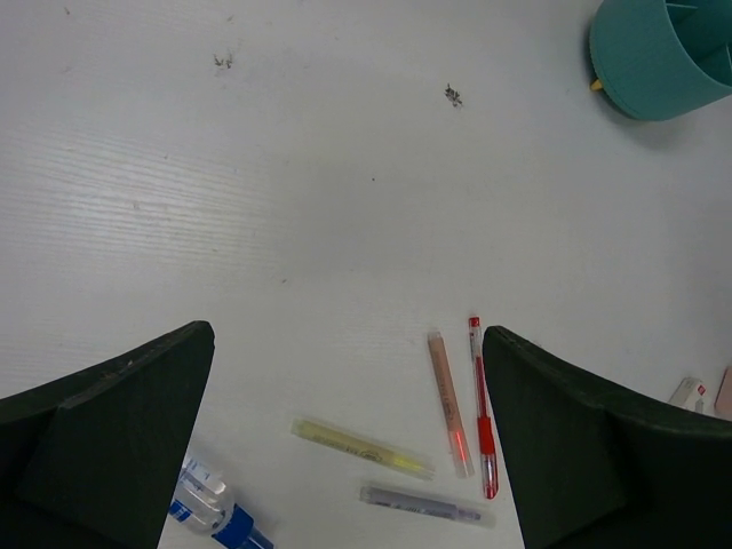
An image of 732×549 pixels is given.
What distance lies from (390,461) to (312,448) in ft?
0.200

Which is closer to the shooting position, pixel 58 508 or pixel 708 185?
pixel 58 508

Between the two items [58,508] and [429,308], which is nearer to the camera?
[58,508]

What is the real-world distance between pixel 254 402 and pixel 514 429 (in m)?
0.231

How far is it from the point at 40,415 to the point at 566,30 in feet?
1.806

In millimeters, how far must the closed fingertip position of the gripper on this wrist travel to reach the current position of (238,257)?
193

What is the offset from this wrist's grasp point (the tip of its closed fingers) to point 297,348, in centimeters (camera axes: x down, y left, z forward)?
(3.2, 4.1, 17.8)

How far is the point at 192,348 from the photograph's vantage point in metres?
0.133

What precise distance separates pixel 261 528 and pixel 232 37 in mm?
358

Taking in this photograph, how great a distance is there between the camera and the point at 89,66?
0.299 m

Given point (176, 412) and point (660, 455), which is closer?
point (660, 455)

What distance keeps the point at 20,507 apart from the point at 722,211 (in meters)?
0.666

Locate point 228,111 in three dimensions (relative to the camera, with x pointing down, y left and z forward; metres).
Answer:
(-0.126, 0.098, 0.329)

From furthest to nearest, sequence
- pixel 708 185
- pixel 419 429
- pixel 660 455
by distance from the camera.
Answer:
pixel 708 185 > pixel 419 429 > pixel 660 455

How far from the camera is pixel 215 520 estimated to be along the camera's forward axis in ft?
0.900

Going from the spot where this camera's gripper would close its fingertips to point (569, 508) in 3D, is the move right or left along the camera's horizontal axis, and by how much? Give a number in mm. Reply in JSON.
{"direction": "right", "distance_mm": 47}

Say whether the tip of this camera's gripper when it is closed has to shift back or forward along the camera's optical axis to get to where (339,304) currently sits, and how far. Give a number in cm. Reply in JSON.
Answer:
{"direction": "forward", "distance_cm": 19.3}

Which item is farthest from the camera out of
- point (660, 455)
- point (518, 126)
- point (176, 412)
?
point (518, 126)

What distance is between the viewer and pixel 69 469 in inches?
3.06

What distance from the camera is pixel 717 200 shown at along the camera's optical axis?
518mm

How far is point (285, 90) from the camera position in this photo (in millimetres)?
346

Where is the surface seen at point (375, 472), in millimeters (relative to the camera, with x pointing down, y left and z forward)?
(145, -11, 338)

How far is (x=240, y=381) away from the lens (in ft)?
1.021

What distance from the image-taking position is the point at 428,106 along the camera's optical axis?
39.1cm

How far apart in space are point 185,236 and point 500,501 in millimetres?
329

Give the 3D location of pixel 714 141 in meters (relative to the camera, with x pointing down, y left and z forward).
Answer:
(-0.167, -0.421, 0.527)

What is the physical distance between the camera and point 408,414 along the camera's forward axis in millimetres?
353
